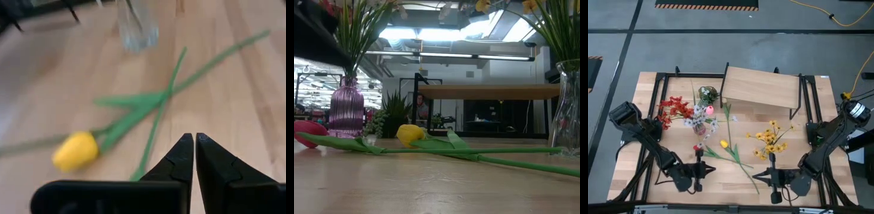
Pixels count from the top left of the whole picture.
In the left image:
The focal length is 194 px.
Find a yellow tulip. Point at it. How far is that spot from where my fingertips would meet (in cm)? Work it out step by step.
Where the fingertips would meet: pixel (187, 142), depth ≈ 11.0 cm
Yellow tulip: pixel (75, 150), depth ≈ 19.7 cm
Forward = object depth - fingertip depth = 19.7 - 11.0 = 8.7 cm
Right of the fingertips ≈ -10.7 cm
Down from the fingertips ≈ 2.5 cm
Distance = √(forward² + right² + down²) = √(8.7² + (-10.7)² + 2.5²) = 14.0 cm
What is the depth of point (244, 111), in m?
0.212
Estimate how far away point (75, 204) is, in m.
0.036
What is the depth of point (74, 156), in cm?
19.7
